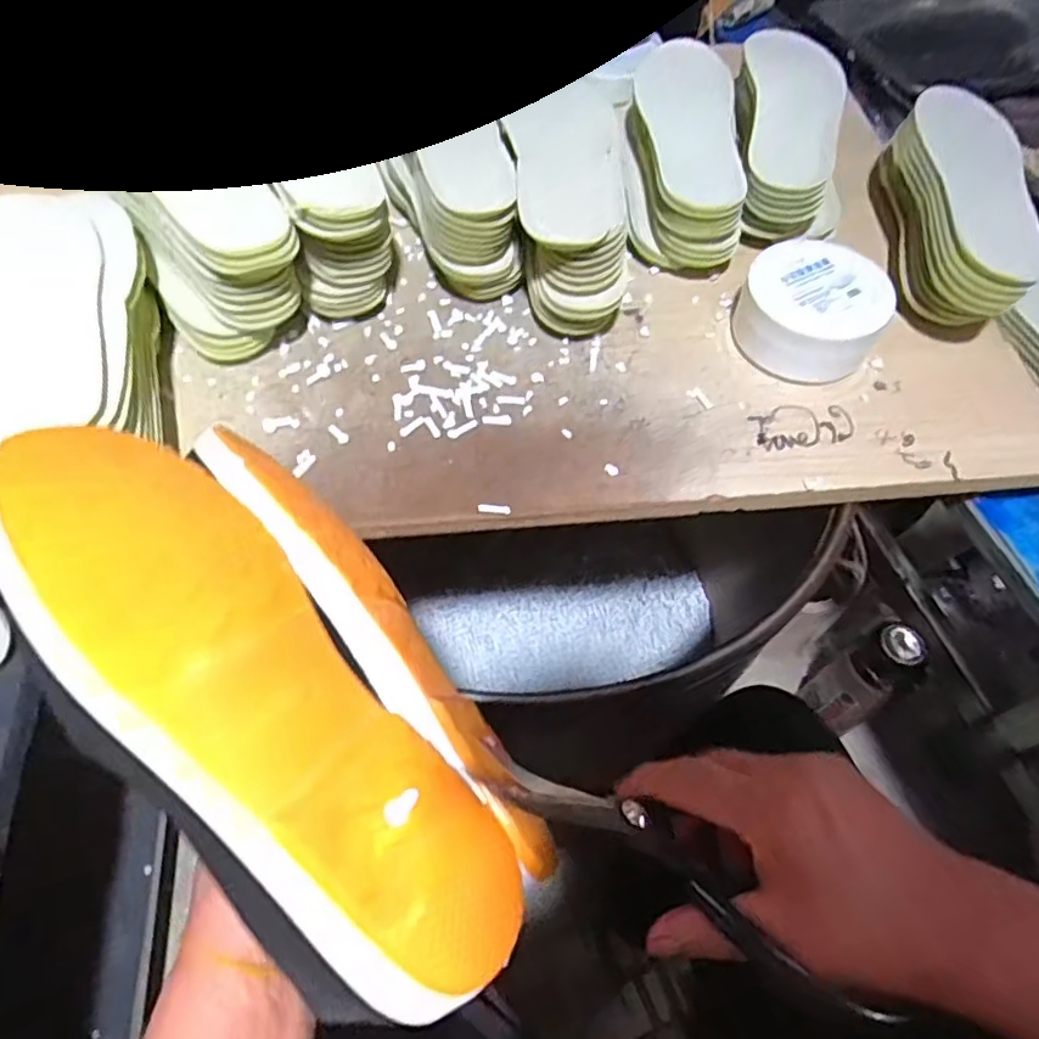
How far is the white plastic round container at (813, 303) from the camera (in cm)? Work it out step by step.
Edges: (732, 311), (895, 311)
Actual span ≈ 12.4 cm
Span in pixels = 895 − 732 = 163 px
Focal length ≈ 680 px
Distance from the camera = focal length × actual span ÷ span in pixels = 680 × 12.4 ÷ 163 = 51.7 cm
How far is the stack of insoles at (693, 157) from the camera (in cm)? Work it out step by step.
Edges: (682, 39), (689, 275)
Actual span ≈ 21.3 cm
Span in pixels = √((689 − 682)² + (275 − 39)²) = 236 px
Distance from the camera = focal length × actual span ÷ span in pixels = 680 × 21.3 ÷ 236 = 61.4 cm
